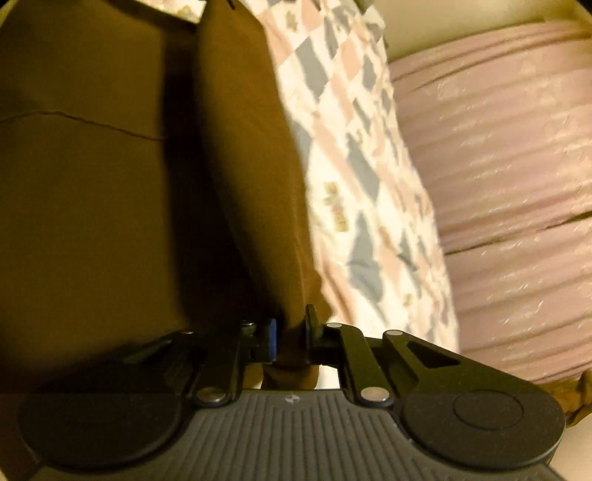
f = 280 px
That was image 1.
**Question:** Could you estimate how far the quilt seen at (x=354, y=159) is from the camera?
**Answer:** It's about 59.2 cm away.

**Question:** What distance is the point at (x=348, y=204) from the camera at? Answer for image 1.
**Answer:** Estimated at 47.0 cm.

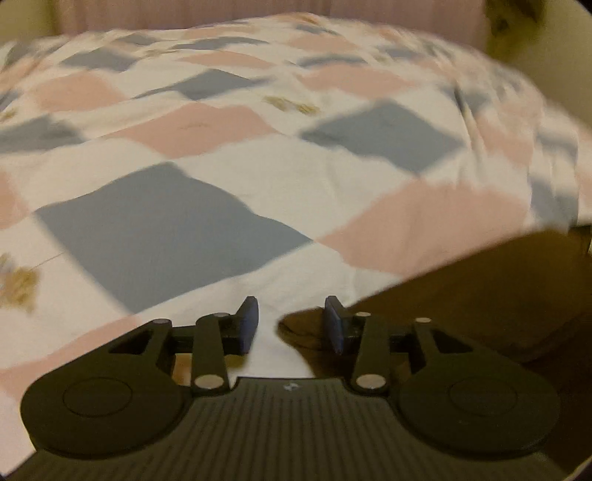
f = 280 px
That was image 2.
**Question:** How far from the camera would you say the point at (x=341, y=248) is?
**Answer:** Roughly 19.6 cm.

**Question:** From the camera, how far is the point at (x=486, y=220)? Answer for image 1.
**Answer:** Estimated at 142.7 cm.

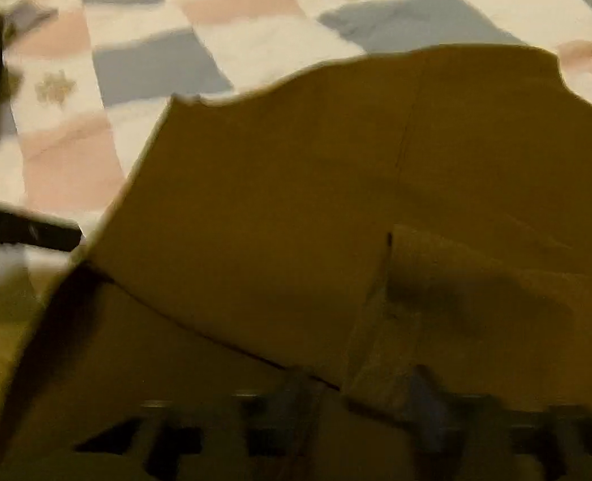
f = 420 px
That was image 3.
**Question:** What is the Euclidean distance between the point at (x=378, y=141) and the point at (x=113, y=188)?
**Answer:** Around 21.1 cm.

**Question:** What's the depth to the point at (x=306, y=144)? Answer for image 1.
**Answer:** It's about 43.6 cm away.

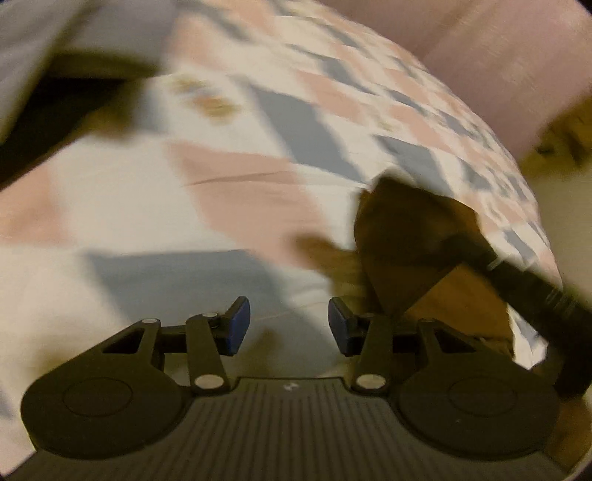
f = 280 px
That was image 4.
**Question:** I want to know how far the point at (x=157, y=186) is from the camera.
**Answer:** About 20.9 cm.

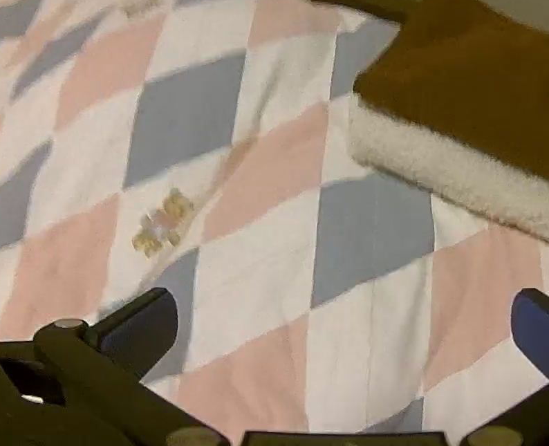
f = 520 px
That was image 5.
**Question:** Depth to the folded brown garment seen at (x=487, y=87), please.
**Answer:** That's 49.8 cm.

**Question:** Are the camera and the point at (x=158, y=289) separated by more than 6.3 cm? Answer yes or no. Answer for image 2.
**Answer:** Yes.

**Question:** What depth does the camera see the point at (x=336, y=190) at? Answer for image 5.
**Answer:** It's roughly 57.4 cm from the lens.

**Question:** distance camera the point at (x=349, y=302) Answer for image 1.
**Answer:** The point at (x=349, y=302) sits about 41.4 cm away.

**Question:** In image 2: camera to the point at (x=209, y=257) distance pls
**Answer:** That's 17.4 cm.

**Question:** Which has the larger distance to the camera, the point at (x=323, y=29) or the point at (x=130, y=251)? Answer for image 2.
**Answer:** The point at (x=323, y=29) is further away.

